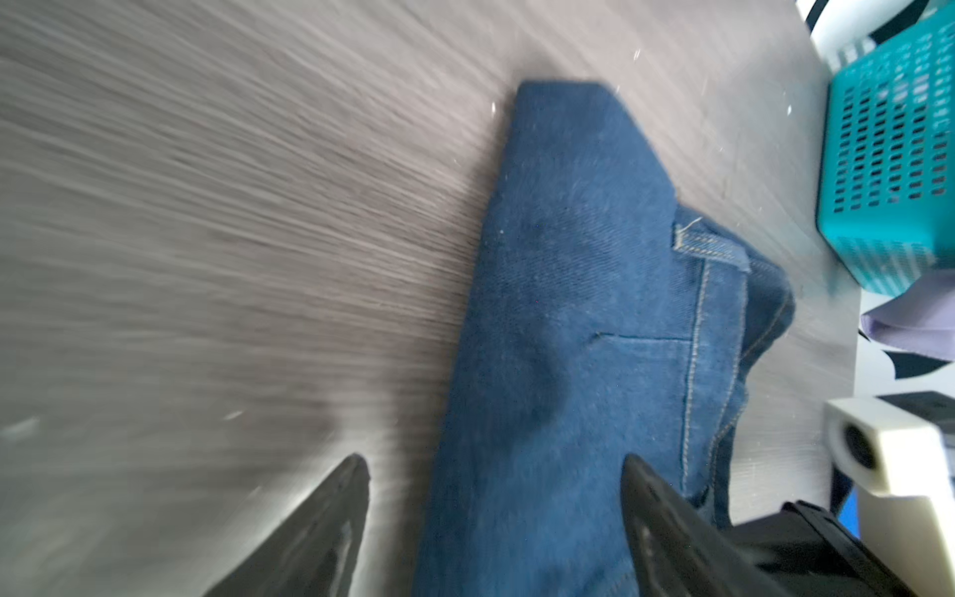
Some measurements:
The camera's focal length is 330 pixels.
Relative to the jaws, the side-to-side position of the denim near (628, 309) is 2.3 inches to the right.
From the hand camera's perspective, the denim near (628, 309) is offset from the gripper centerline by 0.8 inches up.
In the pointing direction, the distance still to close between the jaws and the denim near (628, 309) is 2.1 inches.
